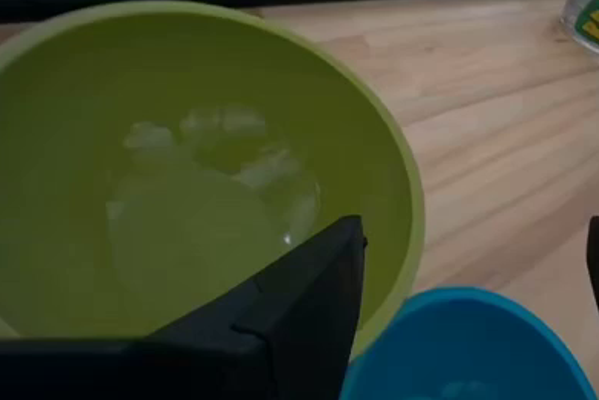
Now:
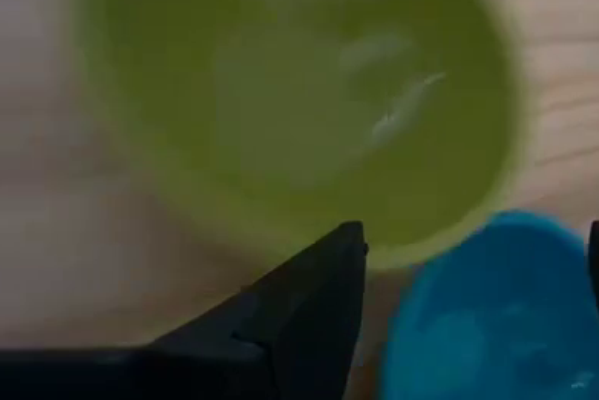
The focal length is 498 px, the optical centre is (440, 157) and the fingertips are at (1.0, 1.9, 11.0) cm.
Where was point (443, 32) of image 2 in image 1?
[334, 133]
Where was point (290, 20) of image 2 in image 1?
[180, 161]
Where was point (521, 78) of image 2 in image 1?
[411, 158]
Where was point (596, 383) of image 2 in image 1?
out of view
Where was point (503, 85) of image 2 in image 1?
[395, 171]
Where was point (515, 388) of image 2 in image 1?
out of view
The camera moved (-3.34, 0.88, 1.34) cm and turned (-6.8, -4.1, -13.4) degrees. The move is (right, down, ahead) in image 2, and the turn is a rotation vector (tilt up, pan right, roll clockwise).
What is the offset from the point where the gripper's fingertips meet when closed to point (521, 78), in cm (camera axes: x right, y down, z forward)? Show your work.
Same point in image 1: (411, 158)
Lens distortion: small
Corrected for the turn = (411, 158) rotated by (6.8, 4.1, 13.4) degrees = (454, 97)
Disparity in x = 454 - 521 = -67 px
Pixels from centre = 454 - 440 = 14 px
Depth = (focal length * move right - pixels from centre * move ahead) / disparity = (498 * (-3.34) - 14 * 1.34) / (-67) = (-1663.32 - 18.76) / (-67) = -1682.08 / (-67) = 25.1 cm
Right of the camera = (x - centre x) * depth / focal length = (521 - 440) * 25.1 / 498 = 4.1 cm
Down from the camera = (y - centre y) * depth / focal length = (78 - 157) * 25.1 / 498 = -4.0 cm
Offset = (right, down, depth) - fingertips = (4.1, -4.0, 25.1) - (1.0, 1.9, 11.0) = (3.1, -5.9, 14.1) cm
Between the fingers? no
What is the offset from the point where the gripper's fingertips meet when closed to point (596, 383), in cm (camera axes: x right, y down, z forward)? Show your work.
Same point in image 1: out of view, so can't triangulate
Depth ~ 27.1 cm
Right of the camera ~ 8.6 cm
Down from the camera ~ 12.5 cm
Offset = (right, down, depth) - fingertips = (8.6, 12.5, 27.1) - (1.0, 1.9, 11.0) = (7.6, 10.6, 16.1) cm
Between the fingers? no
